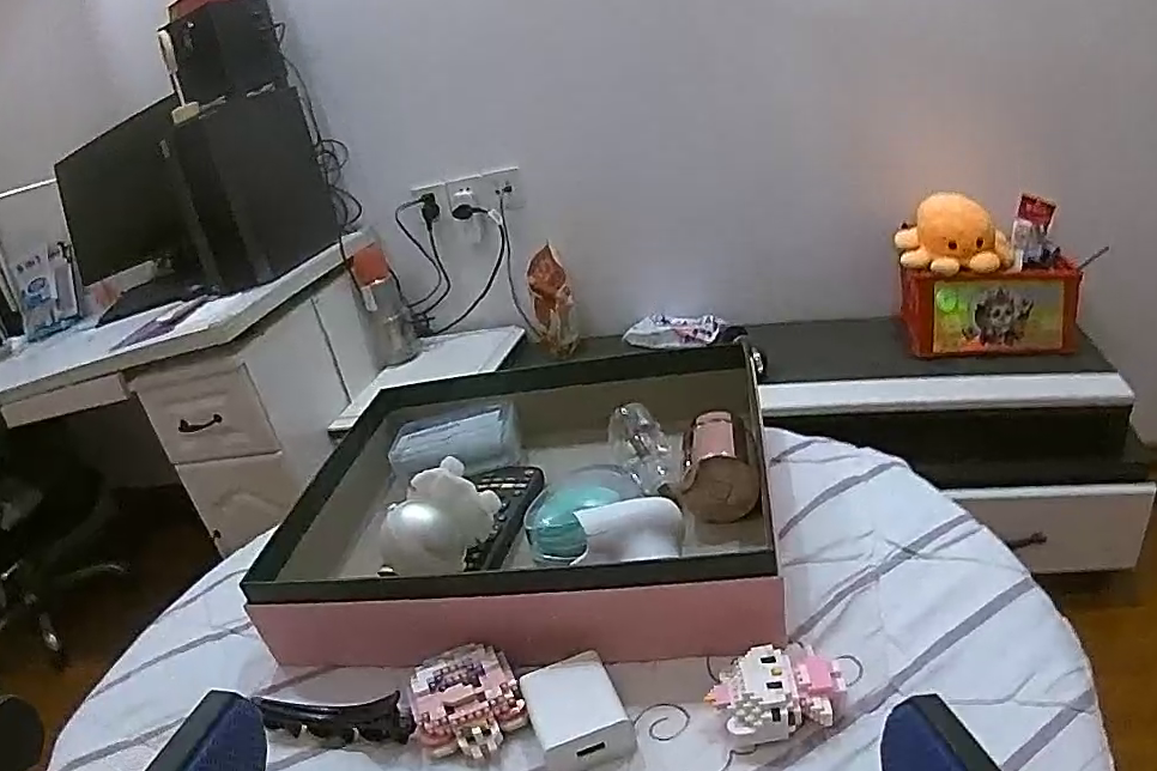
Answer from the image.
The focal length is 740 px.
Hmm, which would you say is smaller in real life, the orange plush or the white block at [579, 717]?
[A] the orange plush
[B] the white block
-> B
The pink box at [319, 599] stays where it is. Does the orange plush need to be moved left or right to reach it?
[A] right
[B] left
-> B
Horizontally, relative to the white block at [579, 717], is the pink box at [319, 599] left or right in the picture?
[A] right
[B] left
-> B
If the black remote control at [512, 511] stays put, does the orange plush need a nudge closer to the camera or farther from the camera to meet it?
[A] closer
[B] farther
-> A
Moving the black remote control toward the white block at [579, 717]: up or down, as seen in the picture?
[A] down
[B] up
-> A
In the robot's view, is the pink brick-built toy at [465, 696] narrower than 0.03 m?
[A] Yes
[B] No
-> B
In the photo, is the pink box at [319, 599] further right or further left than the black remote control?
[A] right
[B] left
-> B
Destination is the white block at [579, 717]. Moving the orange plush there: closer to the camera or farther from the camera?
[A] farther
[B] closer
-> B
